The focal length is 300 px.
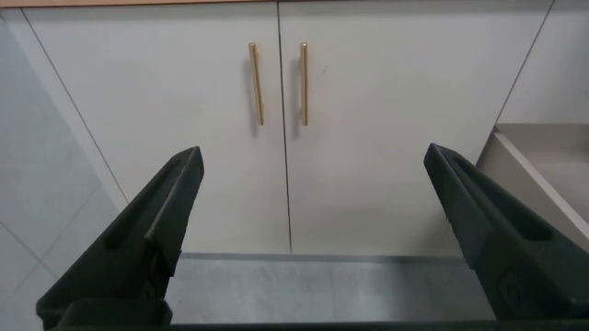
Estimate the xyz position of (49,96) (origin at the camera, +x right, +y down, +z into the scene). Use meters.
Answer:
(-0.455, -0.138, 0.556)

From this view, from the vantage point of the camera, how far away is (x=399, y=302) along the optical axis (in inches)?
34.76

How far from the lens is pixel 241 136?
0.608m

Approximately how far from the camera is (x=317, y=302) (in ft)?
2.911

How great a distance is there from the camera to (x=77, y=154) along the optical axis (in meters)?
0.627

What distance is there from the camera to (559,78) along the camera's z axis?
20.14 inches

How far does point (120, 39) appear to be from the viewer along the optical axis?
485mm

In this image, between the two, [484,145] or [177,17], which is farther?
[484,145]

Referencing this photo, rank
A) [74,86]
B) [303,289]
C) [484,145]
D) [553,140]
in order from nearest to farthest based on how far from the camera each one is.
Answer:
[74,86]
[484,145]
[553,140]
[303,289]

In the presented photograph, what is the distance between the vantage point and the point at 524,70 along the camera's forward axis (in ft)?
1.648

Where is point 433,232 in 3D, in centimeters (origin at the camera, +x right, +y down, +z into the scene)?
(37.4, 16.6, 79.6)

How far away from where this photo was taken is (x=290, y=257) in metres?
0.961

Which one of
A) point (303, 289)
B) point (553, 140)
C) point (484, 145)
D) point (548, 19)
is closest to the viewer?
point (548, 19)

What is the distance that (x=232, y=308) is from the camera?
2.872 ft

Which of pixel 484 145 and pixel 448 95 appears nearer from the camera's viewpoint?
pixel 448 95

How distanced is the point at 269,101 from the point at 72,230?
1.621 feet

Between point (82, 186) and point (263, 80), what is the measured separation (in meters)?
0.464

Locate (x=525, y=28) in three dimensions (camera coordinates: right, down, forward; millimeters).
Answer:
(362, -219, 458)

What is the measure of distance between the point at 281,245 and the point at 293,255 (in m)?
0.115

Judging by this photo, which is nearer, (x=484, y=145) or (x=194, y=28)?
(x=194, y=28)

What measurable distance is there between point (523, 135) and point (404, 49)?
405 millimetres

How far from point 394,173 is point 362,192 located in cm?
8.8

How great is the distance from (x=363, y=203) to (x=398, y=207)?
8.9 centimetres
